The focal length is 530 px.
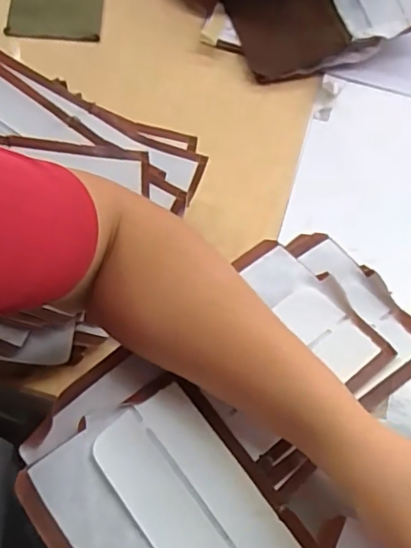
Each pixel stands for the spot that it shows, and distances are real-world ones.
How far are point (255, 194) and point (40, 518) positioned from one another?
41.1 centimetres

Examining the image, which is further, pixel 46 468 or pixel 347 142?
pixel 347 142

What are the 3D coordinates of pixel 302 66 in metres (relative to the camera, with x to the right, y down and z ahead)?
(0.113, -0.238, 0.647)

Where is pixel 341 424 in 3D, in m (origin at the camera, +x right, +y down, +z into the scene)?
(0.070, 0.078, 0.267)

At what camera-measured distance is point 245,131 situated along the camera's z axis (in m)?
0.630

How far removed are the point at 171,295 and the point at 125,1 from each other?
0.543 m

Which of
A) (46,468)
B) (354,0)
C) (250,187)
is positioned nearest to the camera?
(46,468)

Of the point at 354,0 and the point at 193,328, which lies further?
the point at 354,0

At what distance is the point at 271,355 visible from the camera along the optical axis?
0.292 metres

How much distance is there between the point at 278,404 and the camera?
284mm

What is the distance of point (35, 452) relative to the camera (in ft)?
1.034

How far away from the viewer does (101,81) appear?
0.664 meters

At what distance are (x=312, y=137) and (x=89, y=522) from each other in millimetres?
488

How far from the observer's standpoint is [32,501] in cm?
29.6

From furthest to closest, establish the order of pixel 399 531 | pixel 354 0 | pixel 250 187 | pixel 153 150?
pixel 354 0, pixel 250 187, pixel 153 150, pixel 399 531

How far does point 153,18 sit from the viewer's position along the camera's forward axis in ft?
2.297

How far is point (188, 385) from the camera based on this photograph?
336 mm

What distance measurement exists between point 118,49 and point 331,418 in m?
0.552

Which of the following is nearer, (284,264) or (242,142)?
(284,264)

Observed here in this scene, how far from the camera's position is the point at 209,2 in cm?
69.2

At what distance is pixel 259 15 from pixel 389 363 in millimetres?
510

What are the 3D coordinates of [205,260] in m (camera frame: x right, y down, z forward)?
(0.000, -0.007, 0.317)

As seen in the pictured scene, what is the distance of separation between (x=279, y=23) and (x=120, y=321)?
0.500 meters
